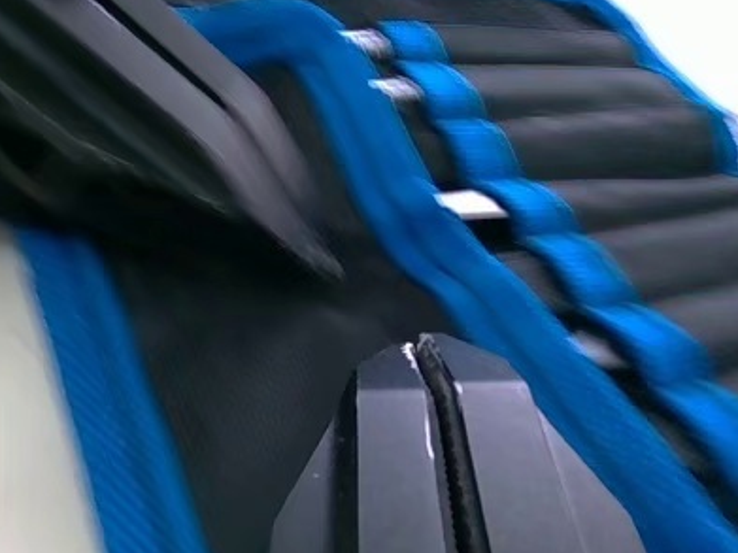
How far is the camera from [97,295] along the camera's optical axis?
107mm

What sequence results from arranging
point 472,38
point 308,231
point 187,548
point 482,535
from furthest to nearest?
1. point 472,38
2. point 308,231
3. point 187,548
4. point 482,535

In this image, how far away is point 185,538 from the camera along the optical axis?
8.9 centimetres

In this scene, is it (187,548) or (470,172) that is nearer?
(187,548)

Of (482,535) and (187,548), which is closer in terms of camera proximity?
(482,535)

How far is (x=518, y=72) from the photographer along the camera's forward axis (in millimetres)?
175

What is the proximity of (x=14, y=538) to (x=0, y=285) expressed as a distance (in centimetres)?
3.9

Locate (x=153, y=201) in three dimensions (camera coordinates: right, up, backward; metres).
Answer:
(-0.031, 0.011, -0.106)

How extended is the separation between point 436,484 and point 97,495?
47 millimetres

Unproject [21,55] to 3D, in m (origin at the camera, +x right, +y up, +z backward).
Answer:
(-0.046, 0.029, -0.095)

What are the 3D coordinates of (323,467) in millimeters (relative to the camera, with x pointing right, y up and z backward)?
(-4, -19, -71)

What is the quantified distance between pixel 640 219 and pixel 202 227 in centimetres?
9.4

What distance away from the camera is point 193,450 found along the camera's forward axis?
9.8 cm

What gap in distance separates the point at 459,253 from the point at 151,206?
0.053m

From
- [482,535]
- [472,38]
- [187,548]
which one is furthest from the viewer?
[472,38]

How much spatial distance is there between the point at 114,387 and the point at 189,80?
4.5cm

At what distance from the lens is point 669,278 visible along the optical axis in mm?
142

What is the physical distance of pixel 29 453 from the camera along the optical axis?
0.299ft

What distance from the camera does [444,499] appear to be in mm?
63

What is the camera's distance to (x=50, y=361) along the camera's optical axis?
0.100m

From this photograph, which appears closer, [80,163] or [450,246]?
[80,163]

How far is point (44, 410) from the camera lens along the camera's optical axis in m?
0.095
